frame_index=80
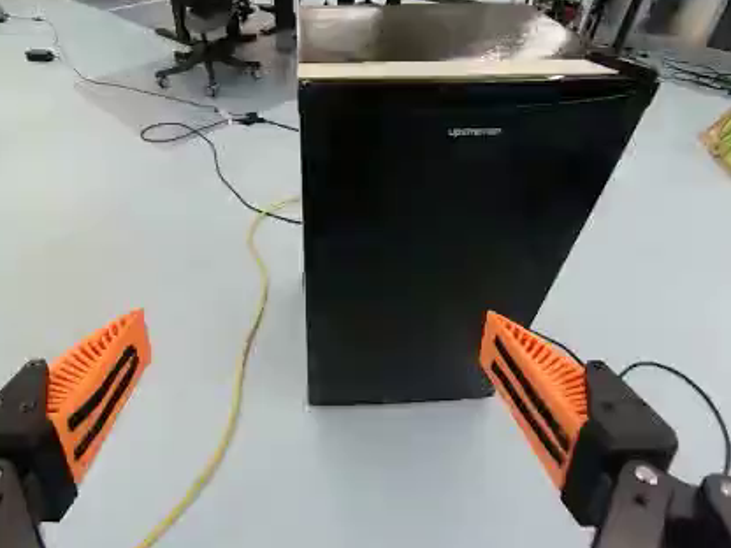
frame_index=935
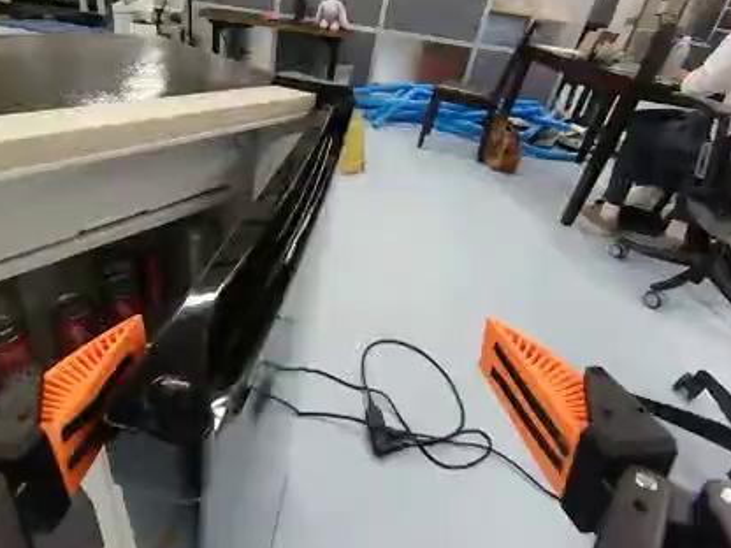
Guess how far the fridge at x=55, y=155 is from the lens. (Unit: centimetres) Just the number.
26.8
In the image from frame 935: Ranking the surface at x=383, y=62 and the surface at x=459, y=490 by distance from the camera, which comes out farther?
surface at x=383, y=62
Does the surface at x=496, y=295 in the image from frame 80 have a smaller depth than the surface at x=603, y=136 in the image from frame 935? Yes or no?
yes
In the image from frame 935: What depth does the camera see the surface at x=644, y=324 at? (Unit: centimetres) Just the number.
174.7
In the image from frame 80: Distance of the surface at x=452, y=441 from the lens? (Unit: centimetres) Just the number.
102.6
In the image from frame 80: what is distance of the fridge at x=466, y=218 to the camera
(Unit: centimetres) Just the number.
67.4
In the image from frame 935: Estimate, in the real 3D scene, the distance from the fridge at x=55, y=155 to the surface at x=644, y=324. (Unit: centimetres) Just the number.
196.6
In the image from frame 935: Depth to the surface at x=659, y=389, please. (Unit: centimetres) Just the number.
146.0
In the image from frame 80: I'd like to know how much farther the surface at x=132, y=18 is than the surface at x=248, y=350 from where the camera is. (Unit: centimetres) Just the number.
224.1
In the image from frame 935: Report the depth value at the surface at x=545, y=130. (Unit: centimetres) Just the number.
345.0
